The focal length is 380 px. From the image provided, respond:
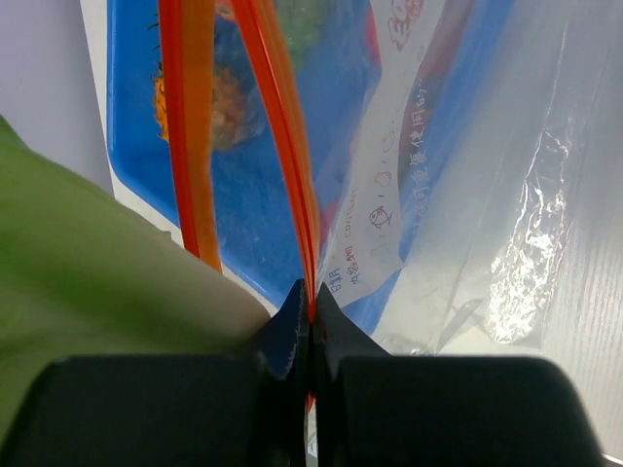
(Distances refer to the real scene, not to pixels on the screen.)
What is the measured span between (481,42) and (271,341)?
0.300 m

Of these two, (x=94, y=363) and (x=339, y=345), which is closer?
(x=94, y=363)

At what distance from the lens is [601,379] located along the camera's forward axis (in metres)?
0.296

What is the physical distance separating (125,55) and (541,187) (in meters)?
0.432

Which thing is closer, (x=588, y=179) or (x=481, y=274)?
(x=588, y=179)

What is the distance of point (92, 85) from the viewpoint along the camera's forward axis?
29.42 inches

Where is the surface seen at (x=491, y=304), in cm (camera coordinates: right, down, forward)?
(15.7, 5.9, 33.8)

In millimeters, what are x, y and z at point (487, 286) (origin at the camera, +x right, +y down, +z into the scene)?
(153, 44, 338)

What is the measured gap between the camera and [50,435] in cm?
3.0

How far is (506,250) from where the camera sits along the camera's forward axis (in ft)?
1.055

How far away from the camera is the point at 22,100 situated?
0.665 m

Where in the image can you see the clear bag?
(506, 195)

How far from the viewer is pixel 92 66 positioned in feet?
2.302

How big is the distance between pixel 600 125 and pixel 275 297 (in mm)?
273

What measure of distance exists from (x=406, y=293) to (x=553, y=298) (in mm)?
123

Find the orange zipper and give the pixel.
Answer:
[282,126]

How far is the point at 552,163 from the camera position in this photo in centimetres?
28.6

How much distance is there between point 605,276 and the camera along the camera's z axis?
27.9 cm

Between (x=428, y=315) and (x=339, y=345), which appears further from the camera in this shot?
(x=428, y=315)
